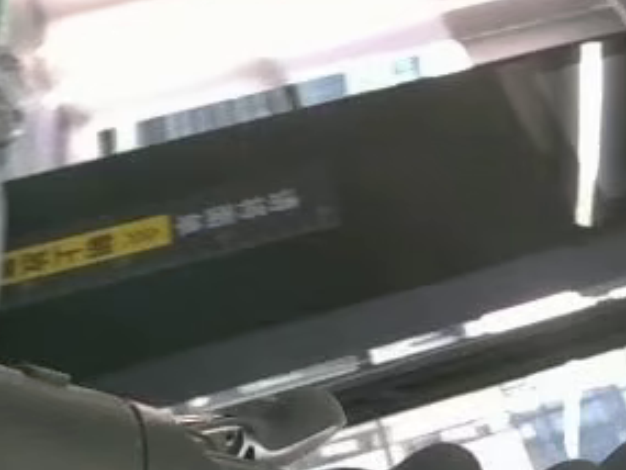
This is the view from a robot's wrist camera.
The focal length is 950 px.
Quick one: depth of the spot at (196, 304) in millimetres?
455 millimetres

From where this photo was taken, how far away is the spot at (523, 119) in millimetres?
492 millimetres

what depth is the spot at (313, 258) at
Measure in millimetres.
460 millimetres

What's the camera depth reading for the spot at (25, 253) in millimetres?
487 millimetres

